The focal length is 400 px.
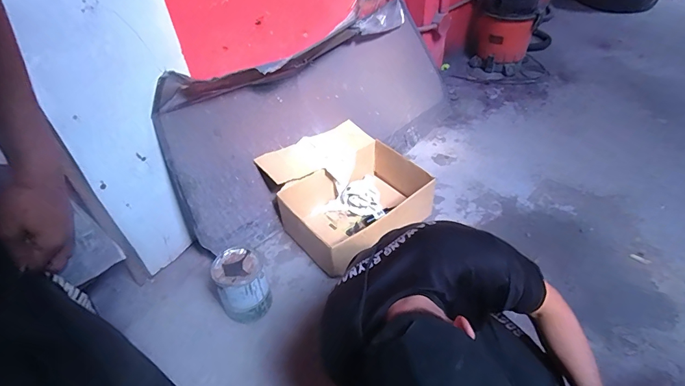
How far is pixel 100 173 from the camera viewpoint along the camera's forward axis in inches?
45.17

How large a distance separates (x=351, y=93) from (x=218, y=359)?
114.4 cm

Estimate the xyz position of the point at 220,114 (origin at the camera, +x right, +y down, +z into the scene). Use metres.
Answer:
(-0.428, -0.274, 1.391)

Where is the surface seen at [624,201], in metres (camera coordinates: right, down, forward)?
(1.032, 0.030, 1.447)

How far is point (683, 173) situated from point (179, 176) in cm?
180.0

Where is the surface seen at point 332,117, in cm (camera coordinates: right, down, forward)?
(-4.1, -31.9, 168.7)

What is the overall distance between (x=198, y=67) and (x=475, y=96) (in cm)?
146.9

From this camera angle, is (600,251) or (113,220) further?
(600,251)

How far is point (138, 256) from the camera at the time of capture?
1.327m

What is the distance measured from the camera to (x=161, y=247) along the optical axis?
4.631ft

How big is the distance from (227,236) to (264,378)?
0.502 m

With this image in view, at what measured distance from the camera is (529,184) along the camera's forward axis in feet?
5.344

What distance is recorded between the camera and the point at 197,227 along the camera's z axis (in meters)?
1.353

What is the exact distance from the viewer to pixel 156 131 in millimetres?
1228

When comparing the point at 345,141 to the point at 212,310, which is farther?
the point at 345,141

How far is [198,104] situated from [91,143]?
335 mm

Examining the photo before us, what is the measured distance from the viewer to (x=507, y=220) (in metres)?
1.533

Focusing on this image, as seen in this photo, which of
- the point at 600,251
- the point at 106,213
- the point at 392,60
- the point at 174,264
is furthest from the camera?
the point at 392,60

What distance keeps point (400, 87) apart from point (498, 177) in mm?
597

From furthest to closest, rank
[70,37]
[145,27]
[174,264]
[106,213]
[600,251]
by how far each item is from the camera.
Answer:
[174,264] → [600,251] → [106,213] → [145,27] → [70,37]

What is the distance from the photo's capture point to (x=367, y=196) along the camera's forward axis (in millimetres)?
1610

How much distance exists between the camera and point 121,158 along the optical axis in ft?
3.875

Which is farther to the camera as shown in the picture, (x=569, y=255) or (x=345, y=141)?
(x=345, y=141)
